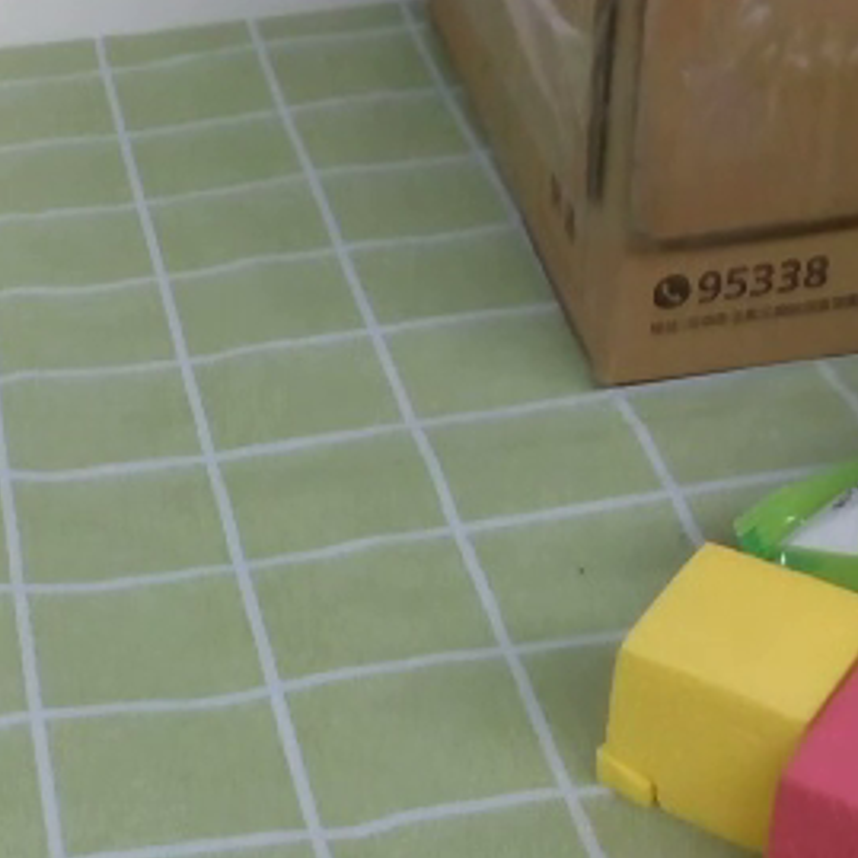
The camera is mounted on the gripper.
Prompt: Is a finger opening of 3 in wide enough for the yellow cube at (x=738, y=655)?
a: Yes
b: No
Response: a

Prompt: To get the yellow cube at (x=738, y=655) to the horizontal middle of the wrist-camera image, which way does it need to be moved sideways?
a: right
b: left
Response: b

